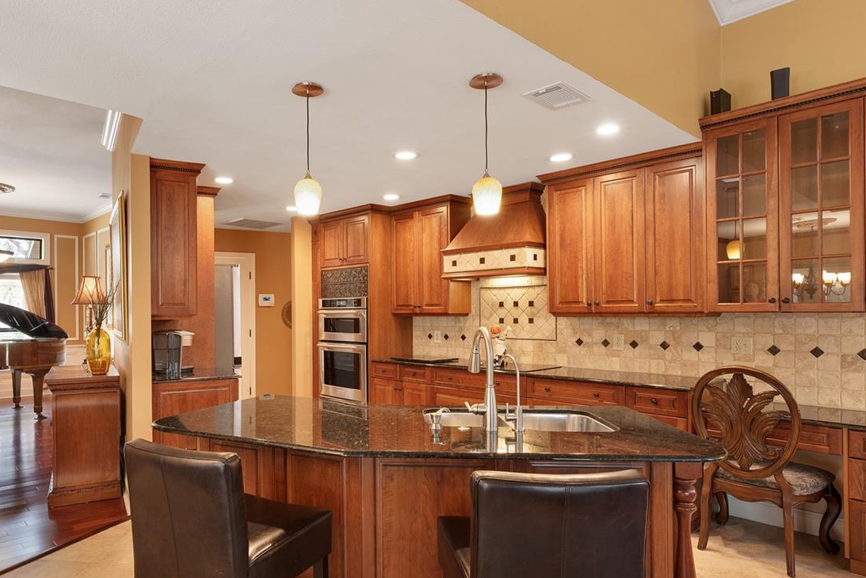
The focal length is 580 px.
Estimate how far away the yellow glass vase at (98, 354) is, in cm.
420.3
